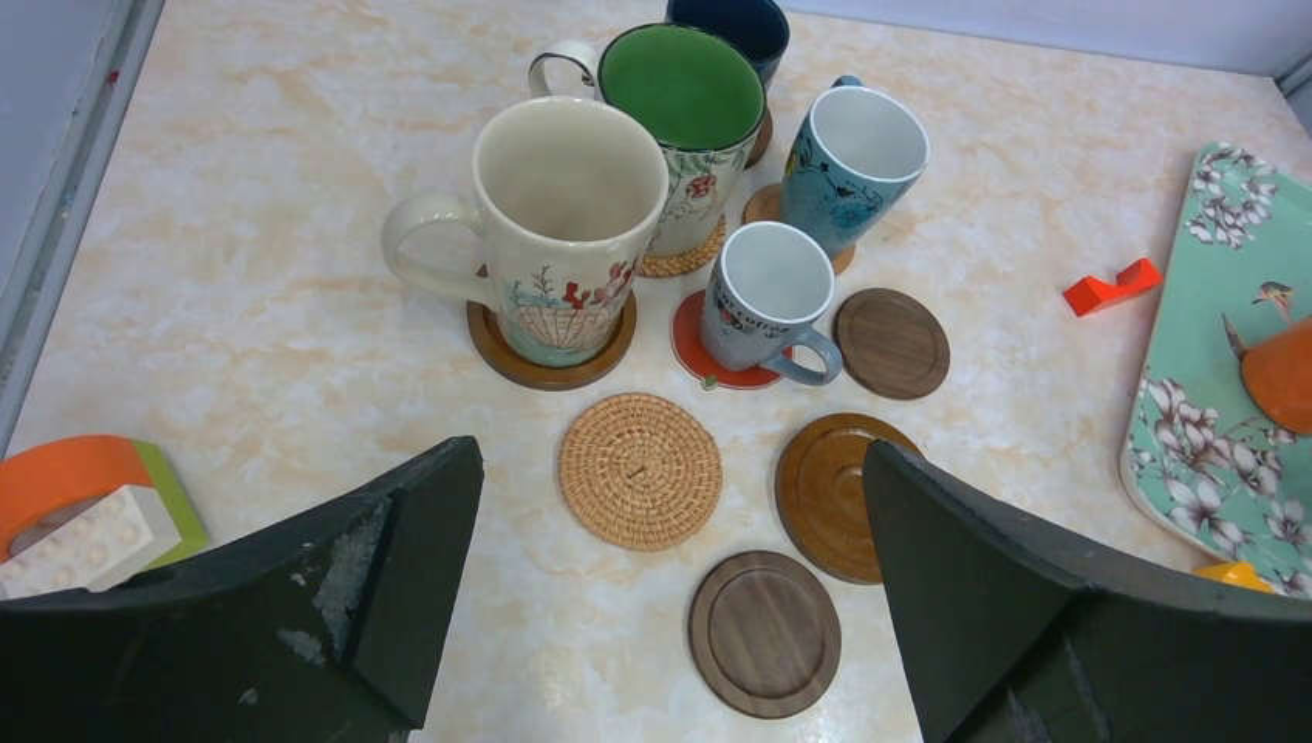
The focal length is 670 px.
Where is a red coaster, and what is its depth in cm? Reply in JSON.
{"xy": [689, 345], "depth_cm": 45.1}
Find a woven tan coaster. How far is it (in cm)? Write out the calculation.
Pixel: (638, 469)
Opposite edges: (580, 414), (699, 532)
Apparent size = √((699 - 580)² + (532 - 414)²) = 168 px
Physical size ≈ 10.1 cm
Distance = focal length × physical size / apparent size = 670 × 10.1 / 168 = 40.3 cm
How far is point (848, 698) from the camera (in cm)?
37.6
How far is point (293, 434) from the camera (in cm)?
37.7
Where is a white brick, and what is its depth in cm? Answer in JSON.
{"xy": [96, 544], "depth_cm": 30.0}
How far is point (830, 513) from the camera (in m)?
0.414
